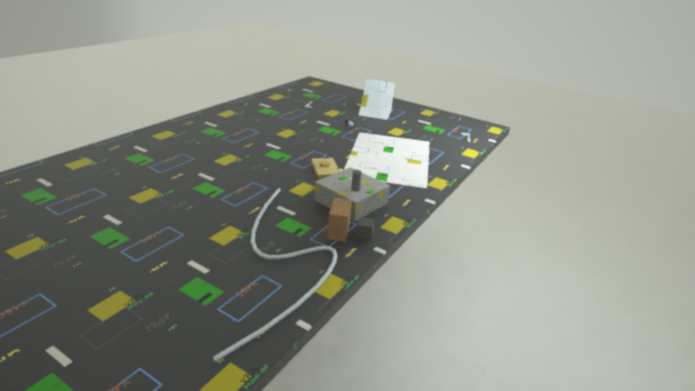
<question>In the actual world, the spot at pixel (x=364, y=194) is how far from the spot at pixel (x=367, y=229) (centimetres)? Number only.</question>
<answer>9.9</answer>
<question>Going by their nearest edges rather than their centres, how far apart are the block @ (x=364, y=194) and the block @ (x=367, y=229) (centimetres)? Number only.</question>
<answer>2.9</answer>
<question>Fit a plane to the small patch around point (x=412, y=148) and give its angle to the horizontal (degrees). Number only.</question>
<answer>0</answer>
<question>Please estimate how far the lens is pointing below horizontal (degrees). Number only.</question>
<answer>29</answer>
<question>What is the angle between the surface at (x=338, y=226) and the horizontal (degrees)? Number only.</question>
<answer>90</answer>
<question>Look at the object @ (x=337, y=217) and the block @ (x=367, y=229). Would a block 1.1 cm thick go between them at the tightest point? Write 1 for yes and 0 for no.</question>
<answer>1</answer>
